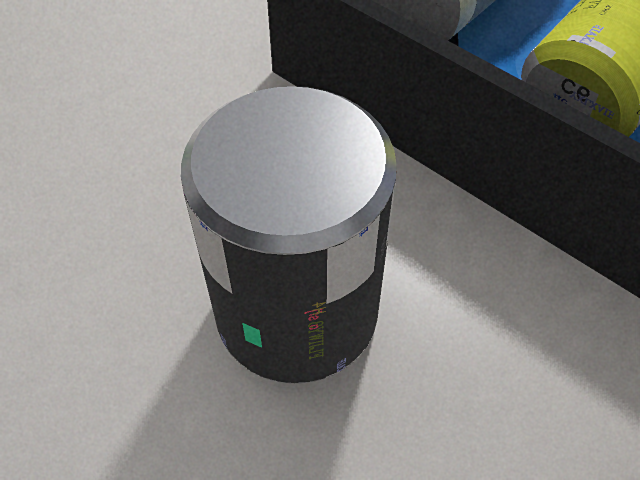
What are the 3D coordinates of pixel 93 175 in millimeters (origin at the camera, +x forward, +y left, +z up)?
(388, 119, 34)

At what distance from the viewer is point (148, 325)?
33.8 centimetres

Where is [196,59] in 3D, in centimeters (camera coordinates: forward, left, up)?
(43.8, 7.3, 10.7)

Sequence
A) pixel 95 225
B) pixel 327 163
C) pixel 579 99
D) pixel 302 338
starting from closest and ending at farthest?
pixel 327 163
pixel 302 338
pixel 579 99
pixel 95 225

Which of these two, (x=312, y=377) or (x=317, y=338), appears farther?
(x=312, y=377)

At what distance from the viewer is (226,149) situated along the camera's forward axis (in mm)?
253

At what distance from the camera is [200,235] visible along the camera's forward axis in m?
0.253

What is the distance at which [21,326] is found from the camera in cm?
33.8

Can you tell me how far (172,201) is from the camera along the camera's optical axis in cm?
37.8

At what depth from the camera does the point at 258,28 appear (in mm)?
453

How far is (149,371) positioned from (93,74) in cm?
19.5

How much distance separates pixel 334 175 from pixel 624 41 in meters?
0.165

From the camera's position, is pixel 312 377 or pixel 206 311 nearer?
pixel 312 377

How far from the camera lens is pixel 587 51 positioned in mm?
324

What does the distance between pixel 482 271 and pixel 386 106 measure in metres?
0.098

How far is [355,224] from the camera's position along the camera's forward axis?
23.7 cm

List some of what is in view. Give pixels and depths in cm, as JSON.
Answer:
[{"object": "can", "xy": [291, 227], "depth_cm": 23.4}]

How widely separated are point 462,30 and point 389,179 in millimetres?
204
